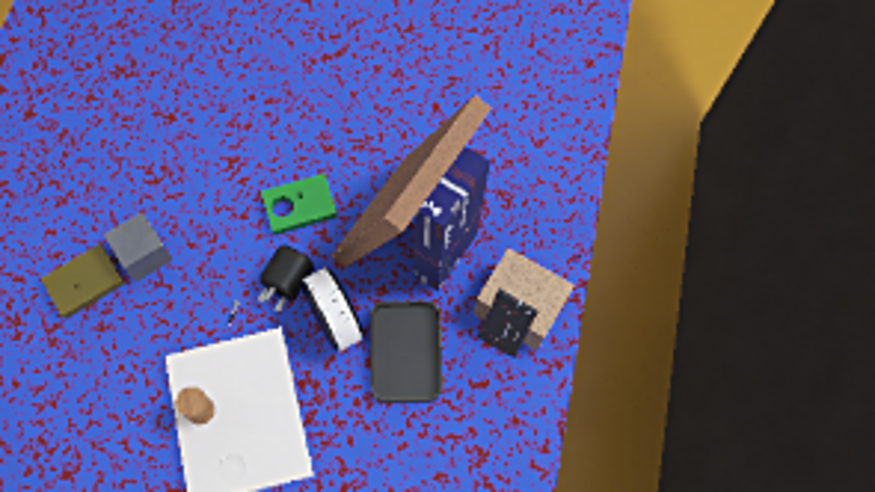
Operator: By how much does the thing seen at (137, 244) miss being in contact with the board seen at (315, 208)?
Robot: around 11.6 cm
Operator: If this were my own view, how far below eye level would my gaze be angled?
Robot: around 68°
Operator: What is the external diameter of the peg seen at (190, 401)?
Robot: around 3.1 cm
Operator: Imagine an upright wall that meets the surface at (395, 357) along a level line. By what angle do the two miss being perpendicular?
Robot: around 0°
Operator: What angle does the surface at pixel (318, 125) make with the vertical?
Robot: around 90°
